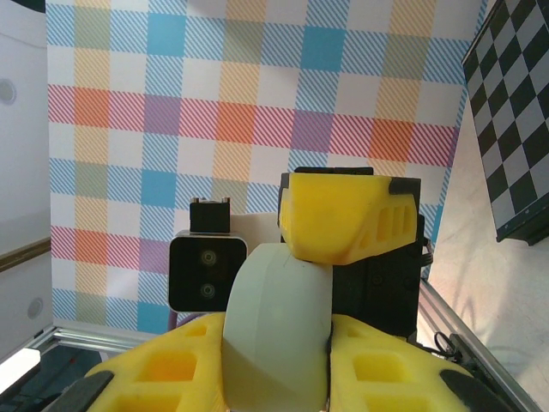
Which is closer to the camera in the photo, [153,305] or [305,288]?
[305,288]

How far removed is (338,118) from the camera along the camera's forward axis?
74.6 centimetres

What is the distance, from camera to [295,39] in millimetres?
725

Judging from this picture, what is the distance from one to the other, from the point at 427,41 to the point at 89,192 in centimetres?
85.3

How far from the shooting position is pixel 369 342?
7.4 centimetres

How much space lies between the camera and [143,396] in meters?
0.058

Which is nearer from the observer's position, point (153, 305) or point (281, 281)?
point (281, 281)

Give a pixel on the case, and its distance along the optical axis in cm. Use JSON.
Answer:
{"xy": [274, 330], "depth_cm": 7.5}

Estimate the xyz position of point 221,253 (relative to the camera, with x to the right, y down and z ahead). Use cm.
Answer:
(-2.5, 2.4, 17.6)

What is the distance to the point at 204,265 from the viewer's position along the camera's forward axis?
176 mm

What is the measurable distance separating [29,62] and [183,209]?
1324 millimetres

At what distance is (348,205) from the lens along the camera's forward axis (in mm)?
95

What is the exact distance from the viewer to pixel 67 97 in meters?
0.797

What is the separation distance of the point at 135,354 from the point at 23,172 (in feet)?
6.576

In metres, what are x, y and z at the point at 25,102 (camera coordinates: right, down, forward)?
(-1.146, -0.489, 1.560)

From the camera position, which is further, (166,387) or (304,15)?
(304,15)

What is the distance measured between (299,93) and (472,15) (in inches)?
15.00

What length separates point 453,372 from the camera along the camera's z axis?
6.2cm
